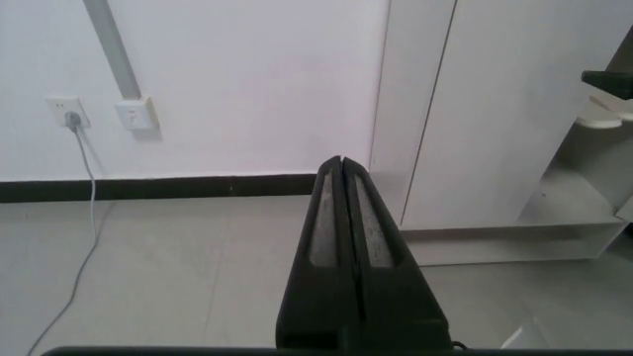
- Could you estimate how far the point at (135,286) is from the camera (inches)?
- 25.4 inches
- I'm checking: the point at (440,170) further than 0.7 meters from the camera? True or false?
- false
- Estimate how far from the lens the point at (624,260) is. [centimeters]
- 70.9 centimeters
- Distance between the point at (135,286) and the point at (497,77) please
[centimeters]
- 72.9 centimeters
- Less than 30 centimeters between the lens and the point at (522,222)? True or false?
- false
